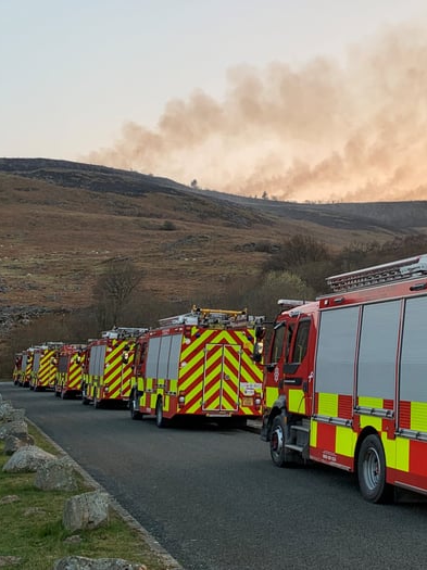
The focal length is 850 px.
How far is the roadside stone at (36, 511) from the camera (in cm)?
925.8
